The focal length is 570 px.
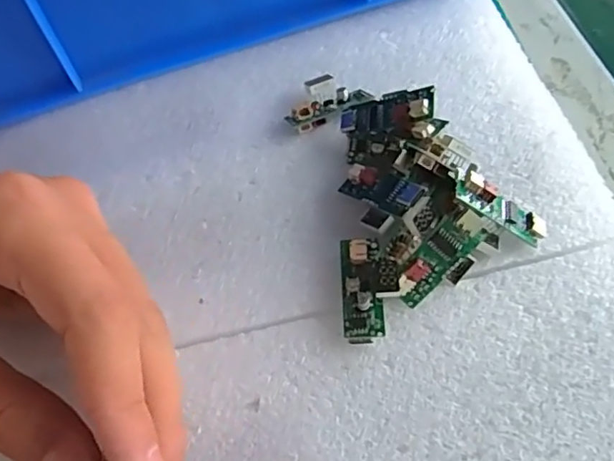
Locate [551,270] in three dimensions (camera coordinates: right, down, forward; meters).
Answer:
(0.089, 0.015, 0.210)

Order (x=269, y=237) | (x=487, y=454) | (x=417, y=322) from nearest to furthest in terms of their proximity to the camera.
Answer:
1. (x=487, y=454)
2. (x=417, y=322)
3. (x=269, y=237)

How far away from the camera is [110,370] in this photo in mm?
138

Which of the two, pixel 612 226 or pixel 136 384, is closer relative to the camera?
pixel 136 384

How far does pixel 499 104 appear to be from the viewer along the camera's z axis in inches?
9.89

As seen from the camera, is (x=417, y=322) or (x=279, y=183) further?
(x=279, y=183)

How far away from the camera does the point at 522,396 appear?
0.19 metres

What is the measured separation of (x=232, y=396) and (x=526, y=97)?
17.6cm

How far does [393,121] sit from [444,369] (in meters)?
0.10

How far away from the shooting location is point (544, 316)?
0.20 m

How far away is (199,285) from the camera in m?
0.21

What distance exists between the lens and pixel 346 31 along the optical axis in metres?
0.28

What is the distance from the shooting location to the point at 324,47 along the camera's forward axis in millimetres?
273

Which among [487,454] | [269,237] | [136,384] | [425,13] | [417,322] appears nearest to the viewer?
[136,384]

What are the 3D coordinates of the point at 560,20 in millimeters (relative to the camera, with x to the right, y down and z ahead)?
(140, -116, 321)

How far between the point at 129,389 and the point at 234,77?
168 mm

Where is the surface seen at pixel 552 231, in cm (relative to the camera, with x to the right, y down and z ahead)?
(9.2, 0.0, 21.8)

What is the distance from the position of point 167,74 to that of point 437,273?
156 millimetres

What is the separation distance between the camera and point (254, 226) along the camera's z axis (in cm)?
22.6

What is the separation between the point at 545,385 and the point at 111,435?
13.8cm

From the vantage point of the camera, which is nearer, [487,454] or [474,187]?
[487,454]

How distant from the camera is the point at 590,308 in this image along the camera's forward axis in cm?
20.2

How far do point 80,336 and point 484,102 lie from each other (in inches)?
7.64
